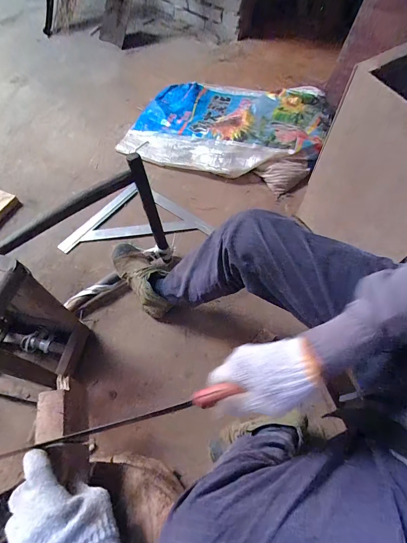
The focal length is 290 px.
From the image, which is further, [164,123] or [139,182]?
[164,123]

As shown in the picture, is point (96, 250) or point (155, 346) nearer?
point (155, 346)

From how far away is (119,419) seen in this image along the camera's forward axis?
30.01 inches

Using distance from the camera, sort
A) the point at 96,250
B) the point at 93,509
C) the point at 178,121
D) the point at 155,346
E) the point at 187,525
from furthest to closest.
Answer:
the point at 178,121 → the point at 96,250 → the point at 155,346 → the point at 93,509 → the point at 187,525

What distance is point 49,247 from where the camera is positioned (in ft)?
3.349

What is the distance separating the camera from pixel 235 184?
1.151 meters

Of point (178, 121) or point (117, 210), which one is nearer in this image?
point (117, 210)

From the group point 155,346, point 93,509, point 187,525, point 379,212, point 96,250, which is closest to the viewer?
point 187,525

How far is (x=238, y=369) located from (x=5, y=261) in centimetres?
49.7

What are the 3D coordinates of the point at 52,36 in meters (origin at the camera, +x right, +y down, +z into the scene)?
(-0.894, -1.393, 1.738)

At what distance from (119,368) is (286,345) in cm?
61.4

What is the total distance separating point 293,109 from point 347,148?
661 mm

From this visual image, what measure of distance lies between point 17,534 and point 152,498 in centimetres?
15.2

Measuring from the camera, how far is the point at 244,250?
0.534 metres

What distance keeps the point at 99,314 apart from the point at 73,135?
1032 mm

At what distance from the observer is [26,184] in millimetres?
1244

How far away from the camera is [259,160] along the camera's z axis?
1102 mm

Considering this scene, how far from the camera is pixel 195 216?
111.4cm

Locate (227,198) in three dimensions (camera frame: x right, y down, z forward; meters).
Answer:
(0.095, -0.288, 1.156)

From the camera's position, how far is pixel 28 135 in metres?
1.423

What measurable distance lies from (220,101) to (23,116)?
3.123ft

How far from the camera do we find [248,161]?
1.112 meters

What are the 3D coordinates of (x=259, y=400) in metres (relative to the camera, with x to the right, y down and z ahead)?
(0.061, 0.142, 0.320)
